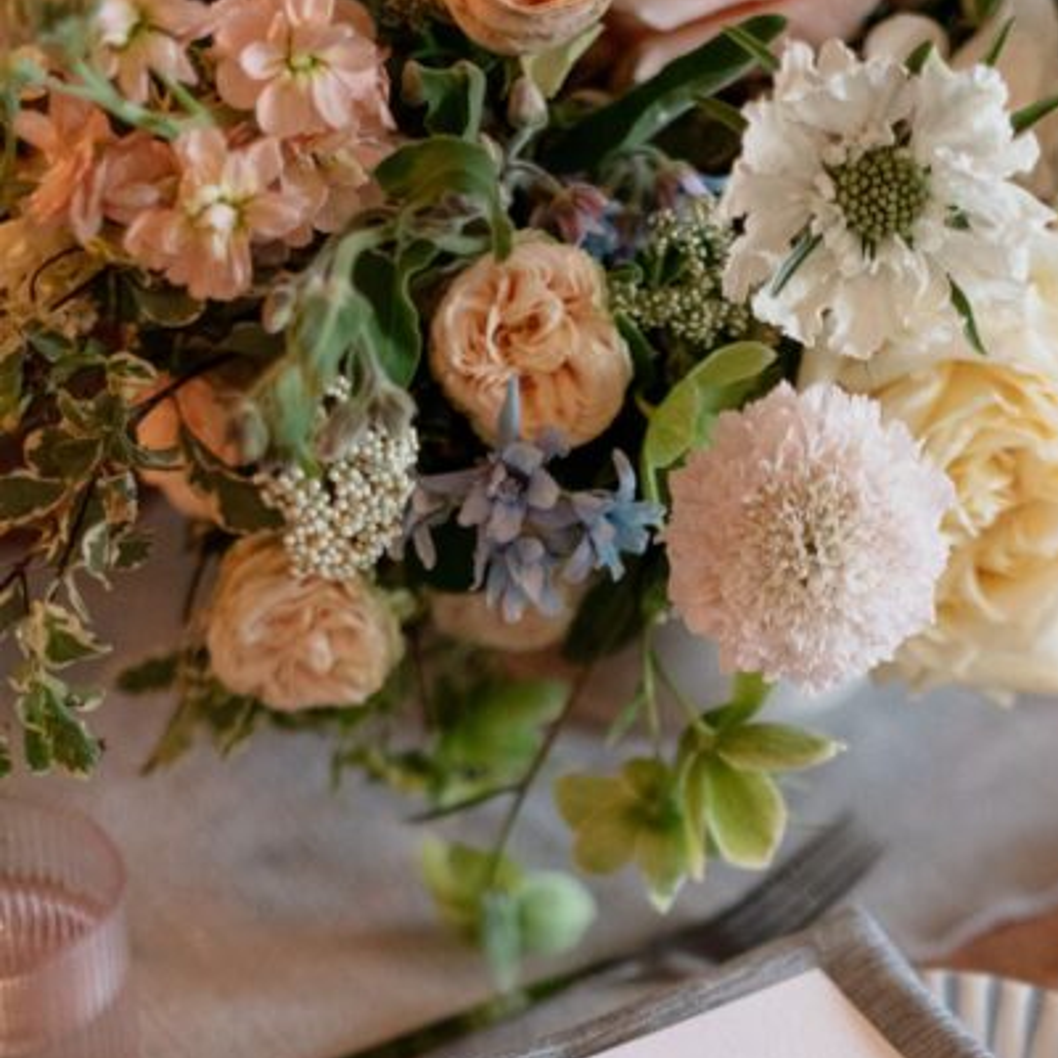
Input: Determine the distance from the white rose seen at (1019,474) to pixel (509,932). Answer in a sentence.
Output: The white rose seen at (1019,474) and pixel (509,932) sit about 17.2 cm from each other.
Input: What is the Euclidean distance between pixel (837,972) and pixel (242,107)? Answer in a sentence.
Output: The Euclidean distance from pixel (837,972) to pixel (242,107) measures 22.2 cm.
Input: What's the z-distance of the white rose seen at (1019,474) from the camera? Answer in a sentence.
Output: From the look of it, the white rose seen at (1019,474) is 96.5 cm from the camera.
